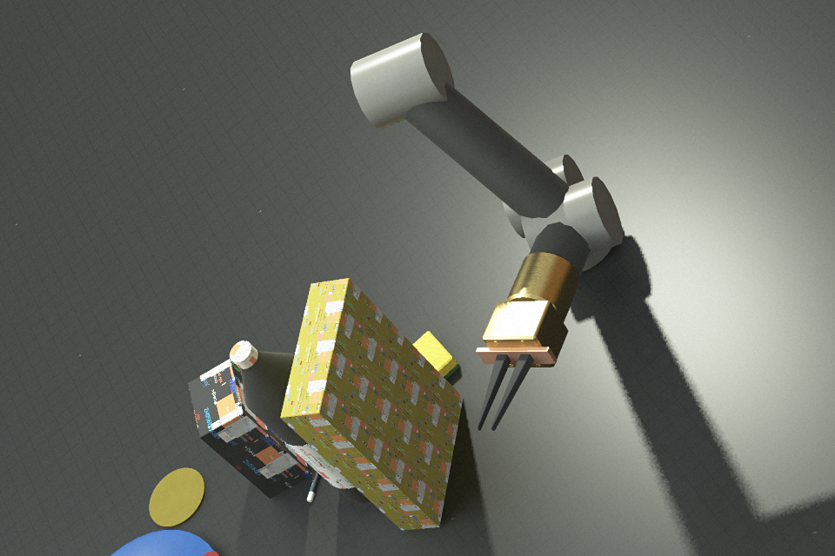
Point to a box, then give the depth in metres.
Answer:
(243, 433), 2.851 metres

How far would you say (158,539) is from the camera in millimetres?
2992

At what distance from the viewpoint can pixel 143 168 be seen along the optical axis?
345.8 centimetres

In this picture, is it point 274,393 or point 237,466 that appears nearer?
point 274,393

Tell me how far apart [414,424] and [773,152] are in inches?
22.67

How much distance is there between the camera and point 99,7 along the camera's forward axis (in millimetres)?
3743

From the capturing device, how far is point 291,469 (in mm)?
2925

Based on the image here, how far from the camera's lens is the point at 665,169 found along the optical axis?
292.9 cm

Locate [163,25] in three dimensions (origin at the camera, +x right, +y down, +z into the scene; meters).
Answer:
(-0.411, -0.408, 3.630)

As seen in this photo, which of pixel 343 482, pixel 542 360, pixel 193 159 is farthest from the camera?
pixel 193 159

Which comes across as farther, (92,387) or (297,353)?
(92,387)

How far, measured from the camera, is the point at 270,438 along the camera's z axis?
2.871 metres

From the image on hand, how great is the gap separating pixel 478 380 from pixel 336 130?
562mm

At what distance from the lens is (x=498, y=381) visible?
2415 millimetres

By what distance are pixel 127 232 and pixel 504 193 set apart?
3.384 ft

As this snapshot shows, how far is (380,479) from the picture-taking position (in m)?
2.707

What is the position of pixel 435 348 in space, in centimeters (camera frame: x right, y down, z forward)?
(2.3, 9.2, 292.5)

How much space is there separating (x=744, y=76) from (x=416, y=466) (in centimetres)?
68.5
